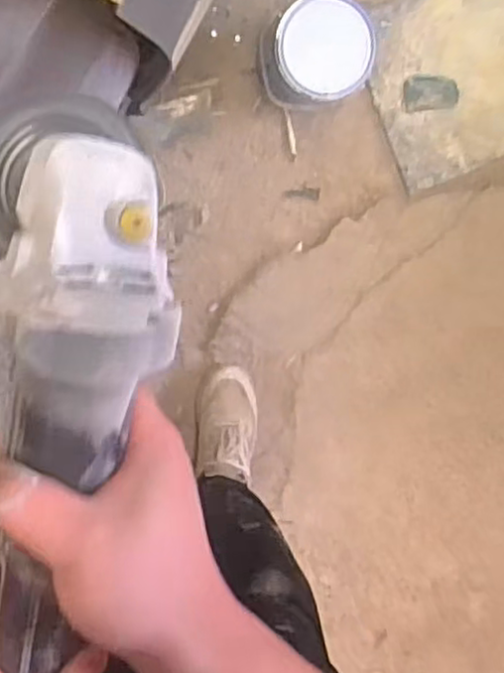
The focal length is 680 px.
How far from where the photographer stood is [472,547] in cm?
143.2

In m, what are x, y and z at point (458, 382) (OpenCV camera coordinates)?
(0.392, 0.085, 1.319)

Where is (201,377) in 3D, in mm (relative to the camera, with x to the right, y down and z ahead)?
(-93, 74, 1262)

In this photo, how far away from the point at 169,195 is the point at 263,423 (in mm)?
457

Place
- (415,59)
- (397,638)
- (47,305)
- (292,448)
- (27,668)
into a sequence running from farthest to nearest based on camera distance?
(397,638) > (292,448) > (415,59) > (27,668) > (47,305)

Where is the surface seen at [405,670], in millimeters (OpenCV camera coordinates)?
(310, 674, 1446)

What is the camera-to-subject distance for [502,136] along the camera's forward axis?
124.4cm

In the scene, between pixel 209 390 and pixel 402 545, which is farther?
pixel 402 545

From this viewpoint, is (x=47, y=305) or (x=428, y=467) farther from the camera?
(x=428, y=467)

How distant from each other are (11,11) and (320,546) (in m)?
1.237

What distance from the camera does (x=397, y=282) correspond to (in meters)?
1.267

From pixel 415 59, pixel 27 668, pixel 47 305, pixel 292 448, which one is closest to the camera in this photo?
pixel 47 305

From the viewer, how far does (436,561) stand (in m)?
1.424

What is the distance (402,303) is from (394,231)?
13.4cm

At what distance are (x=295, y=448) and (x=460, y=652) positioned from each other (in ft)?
1.937

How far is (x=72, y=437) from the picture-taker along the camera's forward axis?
279mm

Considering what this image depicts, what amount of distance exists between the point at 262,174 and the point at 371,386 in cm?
44.7

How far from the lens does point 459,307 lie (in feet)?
4.242

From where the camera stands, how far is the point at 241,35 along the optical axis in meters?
1.133

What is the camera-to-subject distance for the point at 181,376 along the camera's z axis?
126.7cm

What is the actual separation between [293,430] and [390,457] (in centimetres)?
20.2

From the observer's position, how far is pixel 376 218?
4.066ft

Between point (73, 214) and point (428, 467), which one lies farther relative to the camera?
point (428, 467)
